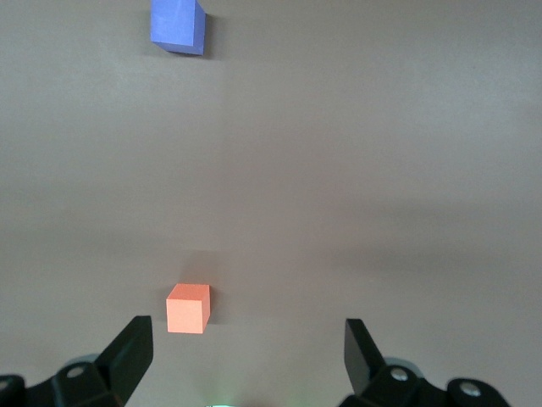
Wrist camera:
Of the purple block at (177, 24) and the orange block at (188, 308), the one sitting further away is the orange block.
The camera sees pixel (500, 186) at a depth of 547 mm.
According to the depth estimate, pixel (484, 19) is 490 mm from the camera.
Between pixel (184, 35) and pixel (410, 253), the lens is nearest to pixel (184, 35).
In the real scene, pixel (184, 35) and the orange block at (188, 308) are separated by 419 mm, point to point.
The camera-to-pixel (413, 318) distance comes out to 605 mm.
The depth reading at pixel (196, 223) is 572 mm.
